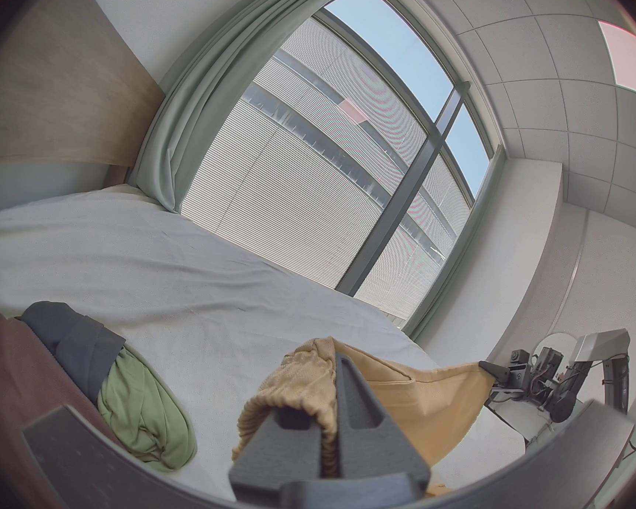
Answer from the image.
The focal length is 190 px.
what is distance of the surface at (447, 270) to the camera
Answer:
1.77 m.
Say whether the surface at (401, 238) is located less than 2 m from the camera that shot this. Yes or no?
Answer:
Yes.
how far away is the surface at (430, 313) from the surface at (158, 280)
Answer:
2.21 m.
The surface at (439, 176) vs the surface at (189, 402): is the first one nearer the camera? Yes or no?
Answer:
No.
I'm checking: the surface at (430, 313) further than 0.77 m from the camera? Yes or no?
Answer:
Yes.
